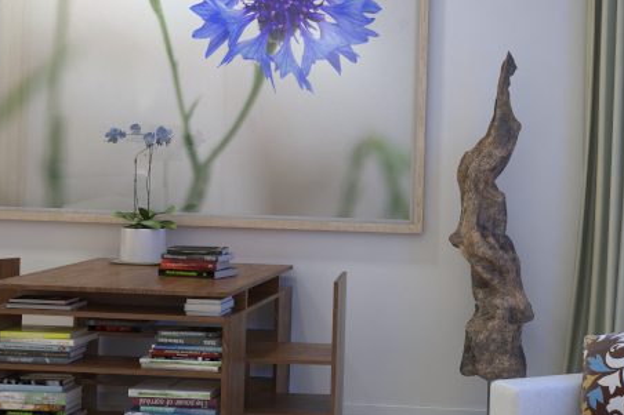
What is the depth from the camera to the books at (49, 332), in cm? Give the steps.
Edges: (0, 331), (88, 333)
Physical size parallel to the image plane ≈ 27.1 cm
Size in the image = √((88 − 0)² + (333 − 331)²) = 88 px
Focal length ≈ 1220 px
Distance = focal length × physical size ÷ size in the image = 1220 × 27.1 ÷ 88 = 375.7 cm
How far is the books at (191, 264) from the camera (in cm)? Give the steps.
Edges: (160, 263), (230, 264)
Physical size parallel to the image plane ≈ 23.1 cm
Size in the image = √((230 − 160)² + (264 − 263)²) = 70 px
Distance = focal length × physical size ÷ size in the image = 1220 × 23.1 ÷ 70 = 402.6 cm
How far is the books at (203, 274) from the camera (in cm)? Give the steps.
Edges: (158, 274), (237, 272)
Physical size parallel to the image plane ≈ 26.2 cm
Size in the image = √((237 − 158)² + (274 − 272)²) = 79 px
Distance = focal length × physical size ÷ size in the image = 1220 × 26.2 ÷ 79 = 404.6 cm
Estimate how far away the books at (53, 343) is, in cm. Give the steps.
Edges: (0, 340), (96, 339)
Physical size parallel to the image plane ≈ 30.0 cm
Size in the image = √((96 − 0)² + (340 − 339)²) = 96 px
Distance = focal length × physical size ÷ size in the image = 1220 × 30.0 ÷ 96 = 381.2 cm
